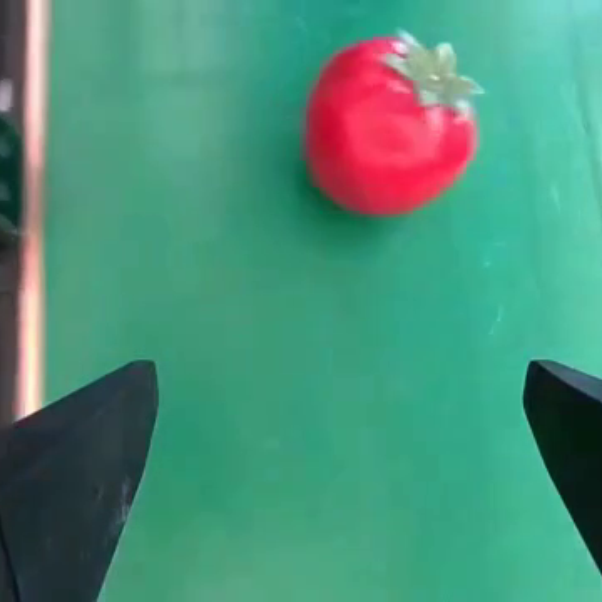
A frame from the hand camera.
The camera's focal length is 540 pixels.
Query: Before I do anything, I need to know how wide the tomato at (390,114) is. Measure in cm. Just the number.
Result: 6.8
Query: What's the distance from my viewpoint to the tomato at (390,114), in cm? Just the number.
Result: 20.6
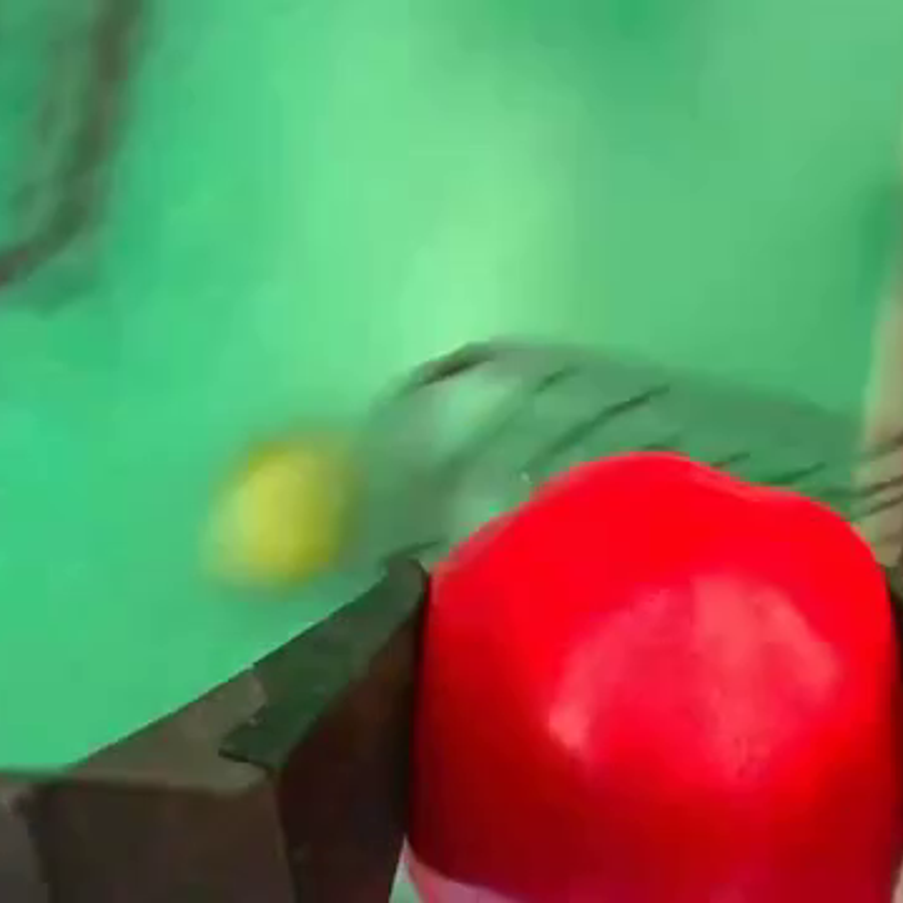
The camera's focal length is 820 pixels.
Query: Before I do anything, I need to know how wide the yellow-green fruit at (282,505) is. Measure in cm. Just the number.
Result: 4.1
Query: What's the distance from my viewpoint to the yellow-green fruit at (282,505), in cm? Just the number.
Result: 26.4
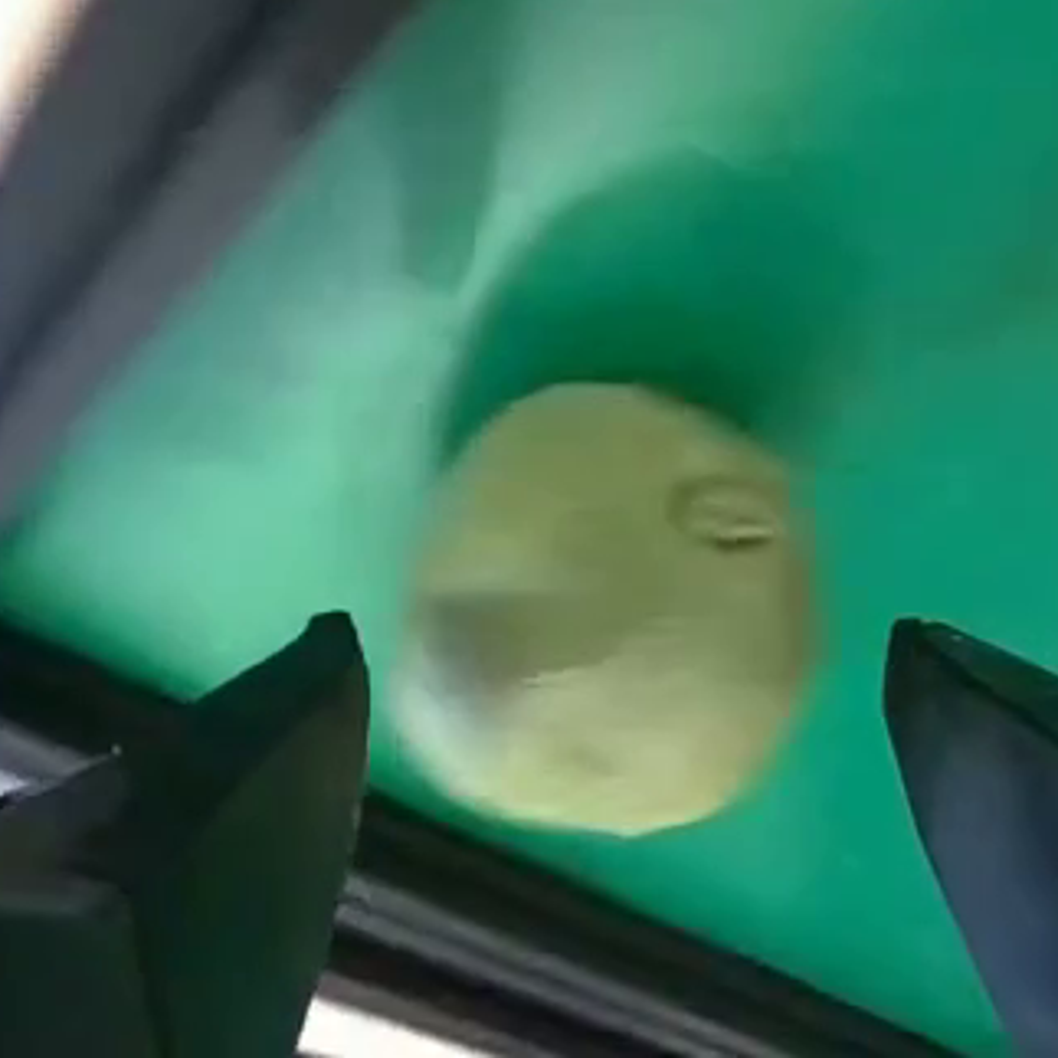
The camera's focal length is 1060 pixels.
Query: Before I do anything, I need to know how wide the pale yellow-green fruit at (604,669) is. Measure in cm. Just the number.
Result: 4.1
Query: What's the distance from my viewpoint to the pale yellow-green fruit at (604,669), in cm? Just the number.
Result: 10.5
